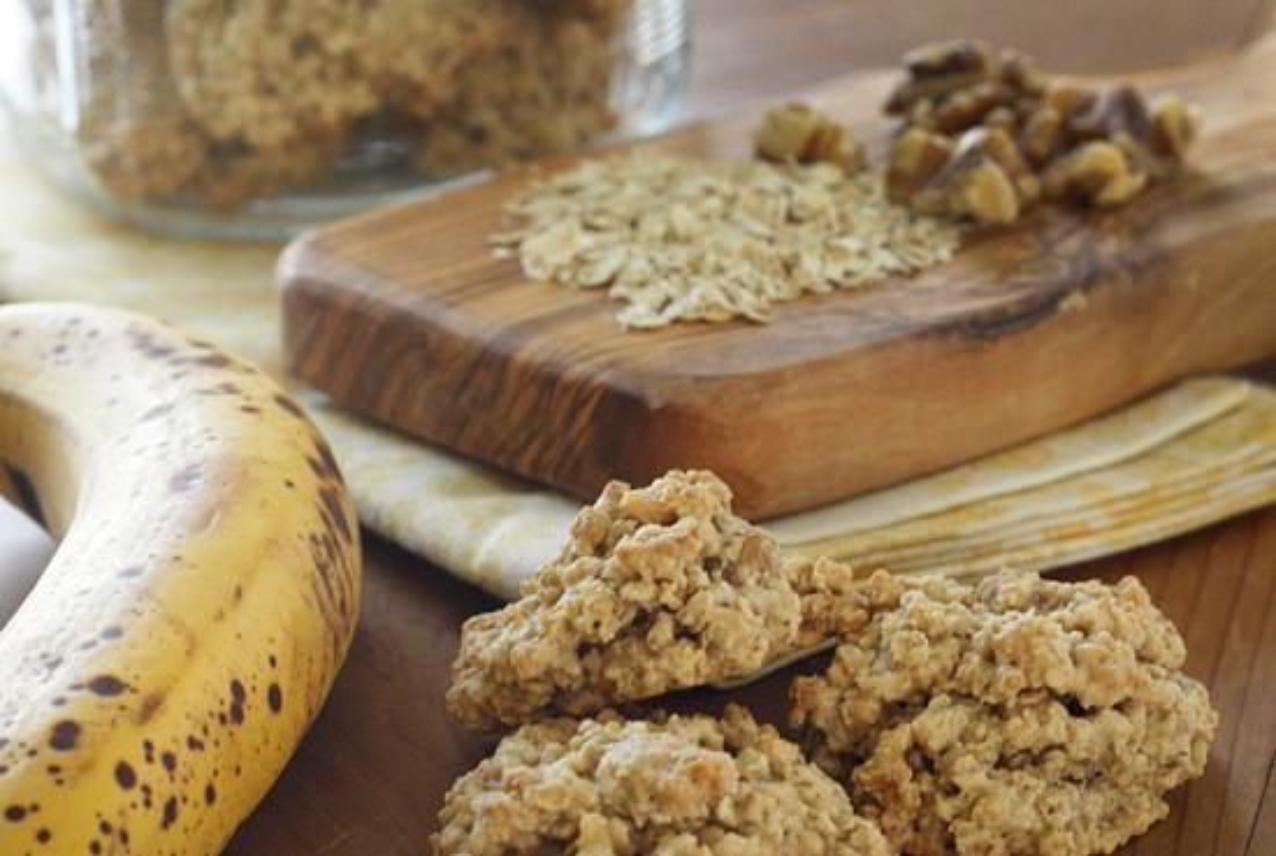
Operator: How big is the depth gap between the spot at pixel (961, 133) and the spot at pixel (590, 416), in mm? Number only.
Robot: 91
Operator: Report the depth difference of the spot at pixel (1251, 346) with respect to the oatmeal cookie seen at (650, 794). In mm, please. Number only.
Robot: 191
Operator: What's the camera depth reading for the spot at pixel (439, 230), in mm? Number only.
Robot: 603
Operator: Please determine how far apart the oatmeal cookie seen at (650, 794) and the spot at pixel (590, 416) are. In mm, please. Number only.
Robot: 129
